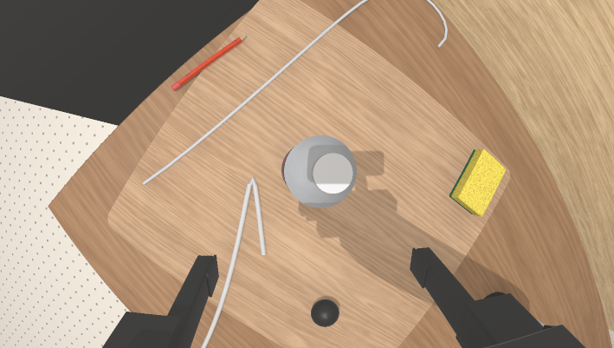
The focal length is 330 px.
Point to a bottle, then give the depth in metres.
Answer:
(323, 172), 0.242 metres

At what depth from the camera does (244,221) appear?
43.4 centimetres

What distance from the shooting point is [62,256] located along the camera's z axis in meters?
1.085

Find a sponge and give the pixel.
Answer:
(478, 182)

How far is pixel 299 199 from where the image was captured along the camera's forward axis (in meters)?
0.299

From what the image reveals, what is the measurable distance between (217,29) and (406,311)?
1.001m

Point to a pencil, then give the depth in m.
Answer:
(207, 62), 0.415 m

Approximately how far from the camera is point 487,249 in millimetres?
477

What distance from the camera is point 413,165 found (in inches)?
17.96

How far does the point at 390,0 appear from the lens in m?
0.449

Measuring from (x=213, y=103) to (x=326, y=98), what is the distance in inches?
6.05

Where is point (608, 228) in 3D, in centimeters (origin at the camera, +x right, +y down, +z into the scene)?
(79.7, 14.3, 60.0)

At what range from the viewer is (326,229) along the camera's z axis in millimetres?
446

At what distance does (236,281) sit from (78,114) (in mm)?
701

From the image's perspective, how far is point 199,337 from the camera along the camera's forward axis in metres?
0.434

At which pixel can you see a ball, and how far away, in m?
[325,312], 0.411 m

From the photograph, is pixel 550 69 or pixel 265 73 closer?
pixel 265 73

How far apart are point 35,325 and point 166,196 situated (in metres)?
1.449

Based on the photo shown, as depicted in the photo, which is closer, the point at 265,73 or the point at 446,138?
the point at 265,73

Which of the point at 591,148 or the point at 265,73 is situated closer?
the point at 265,73

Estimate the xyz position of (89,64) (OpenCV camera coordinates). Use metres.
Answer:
(-0.513, -0.261, 0.629)
